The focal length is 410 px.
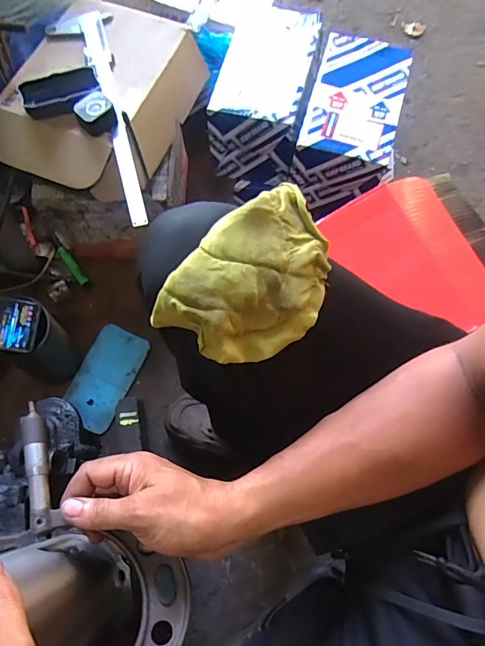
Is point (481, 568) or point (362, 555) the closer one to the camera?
point (481, 568)

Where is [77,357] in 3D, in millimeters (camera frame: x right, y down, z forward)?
(-297, 70, 720)

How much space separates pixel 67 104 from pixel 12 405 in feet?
1.570

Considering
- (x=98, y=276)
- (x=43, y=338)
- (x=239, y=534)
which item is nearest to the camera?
(x=239, y=534)

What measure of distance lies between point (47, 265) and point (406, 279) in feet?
2.069

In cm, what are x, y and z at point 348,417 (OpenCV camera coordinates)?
(8.2, 7.8, 32.2)

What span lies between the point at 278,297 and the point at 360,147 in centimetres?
38.7

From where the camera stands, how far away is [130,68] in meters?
0.671

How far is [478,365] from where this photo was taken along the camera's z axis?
0.298 metres

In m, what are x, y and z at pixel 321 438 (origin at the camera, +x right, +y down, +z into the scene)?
(0.060, 0.093, 0.314)

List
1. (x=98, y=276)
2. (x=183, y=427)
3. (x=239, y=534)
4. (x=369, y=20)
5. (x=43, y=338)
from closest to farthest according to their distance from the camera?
(x=239, y=534) → (x=43, y=338) → (x=183, y=427) → (x=98, y=276) → (x=369, y=20)

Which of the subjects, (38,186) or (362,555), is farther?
(38,186)

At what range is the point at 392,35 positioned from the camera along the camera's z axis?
107.3cm

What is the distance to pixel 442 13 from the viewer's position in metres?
1.087

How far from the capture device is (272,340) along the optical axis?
317 millimetres

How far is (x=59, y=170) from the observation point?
61.4 cm

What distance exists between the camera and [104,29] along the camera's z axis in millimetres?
702

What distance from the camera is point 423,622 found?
0.966 feet

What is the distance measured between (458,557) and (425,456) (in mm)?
78

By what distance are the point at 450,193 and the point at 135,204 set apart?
1.480ft

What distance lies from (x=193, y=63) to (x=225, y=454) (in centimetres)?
62.2

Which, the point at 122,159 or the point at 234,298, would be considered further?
the point at 122,159

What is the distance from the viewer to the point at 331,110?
636mm
